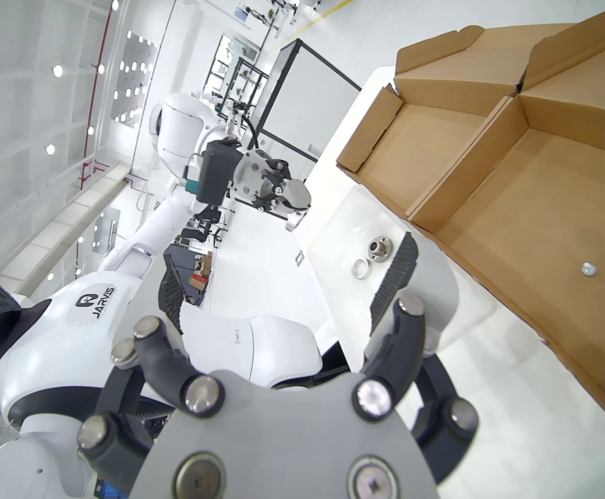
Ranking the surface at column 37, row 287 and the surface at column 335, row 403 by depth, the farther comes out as the surface at column 37, row 287.
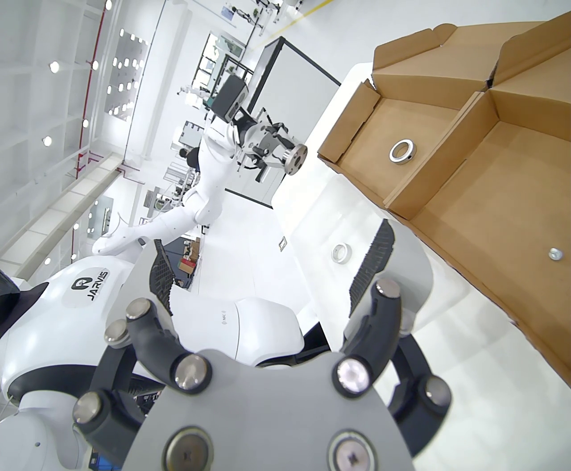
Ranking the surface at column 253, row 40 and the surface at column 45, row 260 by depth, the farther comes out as the surface at column 253, row 40.
